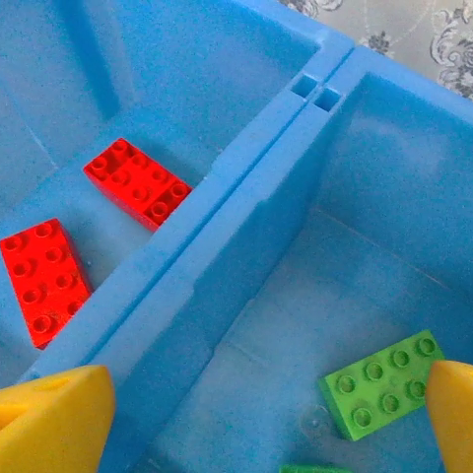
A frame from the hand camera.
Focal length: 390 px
1. Scanning upward from the bottom edge of the image, which of the red lego at (51, 286) or the green lego at (371, 393) do you hit last?
A. the green lego
B. the red lego
B
2. If this photo were rotated 180 degrees, would the red lego at (51, 286) end up left of centre?
A. yes
B. no
B
3. Of the red lego at (51, 286) and the green lego at (371, 393), how many sit further left in the photo than the green lego at (371, 393): none or one?
A. none
B. one
B
4. If a crop mistakenly cut the green lego at (371, 393) out of the photo, which half was removed, right or left?
A. left
B. right
B
